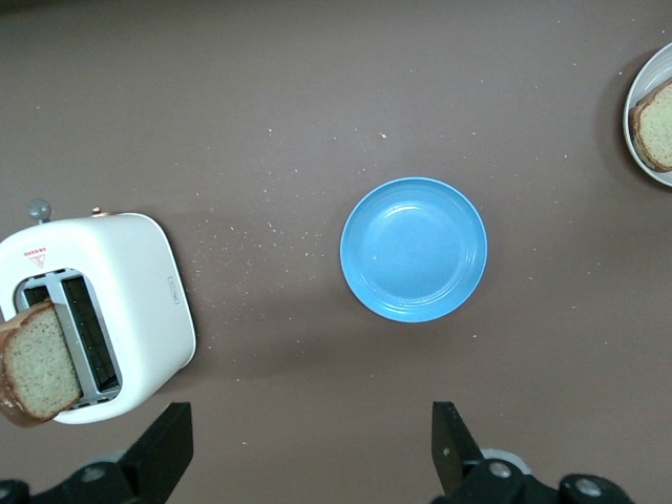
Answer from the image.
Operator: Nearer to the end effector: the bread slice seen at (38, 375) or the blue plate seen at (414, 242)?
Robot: bread slice
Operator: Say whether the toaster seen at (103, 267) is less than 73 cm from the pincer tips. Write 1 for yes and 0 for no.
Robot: 1
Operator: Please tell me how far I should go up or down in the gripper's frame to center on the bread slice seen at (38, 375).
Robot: down 7.2 cm
